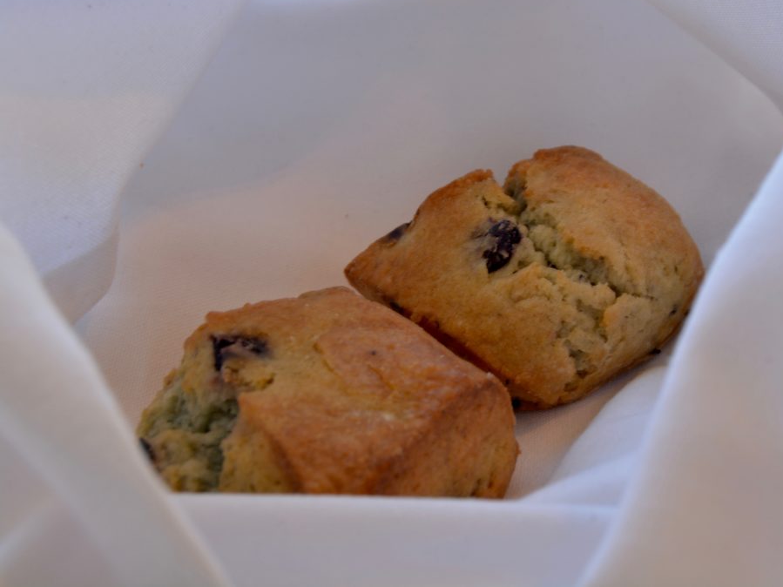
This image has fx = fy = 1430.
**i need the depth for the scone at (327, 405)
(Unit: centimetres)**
24.6 cm

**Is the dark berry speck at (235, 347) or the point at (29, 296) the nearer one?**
The point at (29, 296)

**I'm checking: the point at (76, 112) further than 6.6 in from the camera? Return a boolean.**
True

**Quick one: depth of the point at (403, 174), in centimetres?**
33.5 cm

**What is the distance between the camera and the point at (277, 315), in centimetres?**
27.1 cm

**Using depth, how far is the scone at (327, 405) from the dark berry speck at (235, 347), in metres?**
0.024 m

